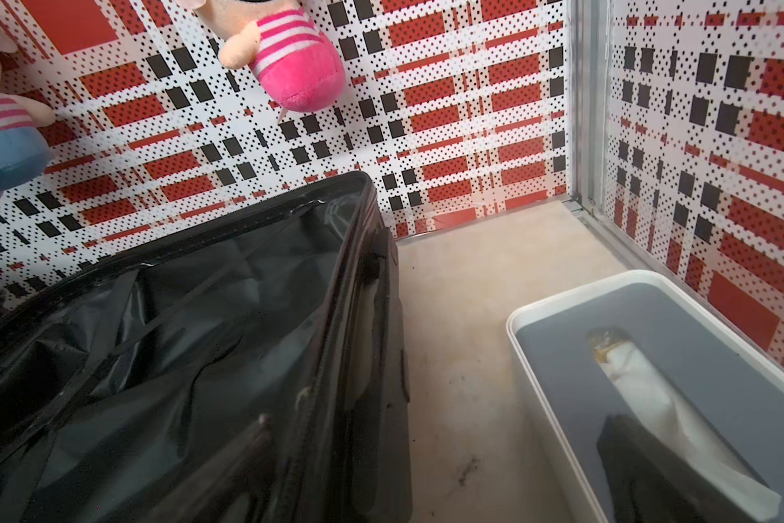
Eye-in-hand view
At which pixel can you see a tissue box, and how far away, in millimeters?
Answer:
(527, 354), 246mm
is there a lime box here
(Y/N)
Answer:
N
